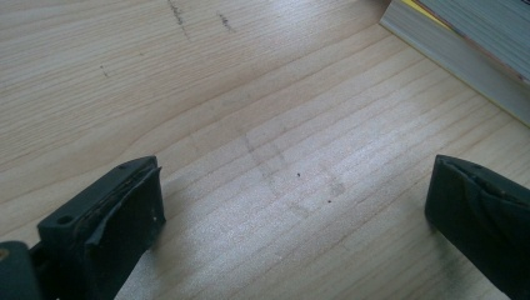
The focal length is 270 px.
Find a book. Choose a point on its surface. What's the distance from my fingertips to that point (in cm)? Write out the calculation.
Where the fingertips would meet: pixel (288, 168), depth: about 11.4 cm
Book: pixel (416, 25), depth: about 12.4 cm
Forward = object depth - fingertip depth = 12.4 - 11.4 = 1.0 cm
Right of the fingertips: about 6.0 cm
Down from the fingertips: about -6.5 cm
Total distance = sqrt(forward^2 + right^2 + down^2) = sqrt(1.0^2 + 6.0^2 + (-6.5)^2) = 8.9 cm
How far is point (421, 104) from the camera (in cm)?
11.7
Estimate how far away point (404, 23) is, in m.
0.128
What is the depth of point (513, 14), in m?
0.095
